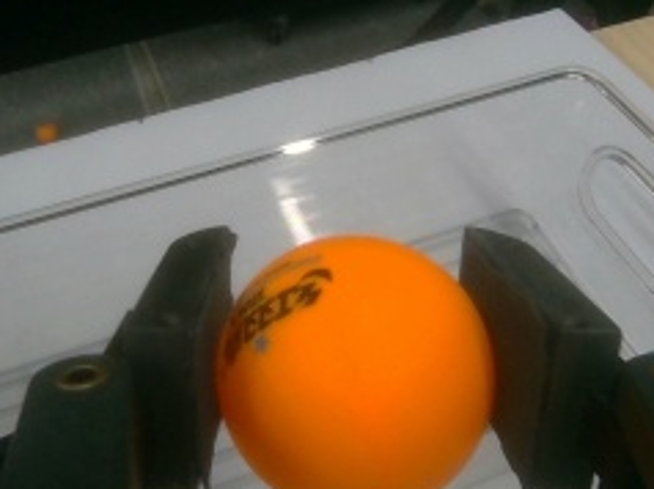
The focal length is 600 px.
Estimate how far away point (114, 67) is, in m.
1.30
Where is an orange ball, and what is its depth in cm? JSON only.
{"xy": [355, 372], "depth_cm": 7.0}
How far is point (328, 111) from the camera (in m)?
0.30
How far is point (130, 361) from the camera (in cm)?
7.1
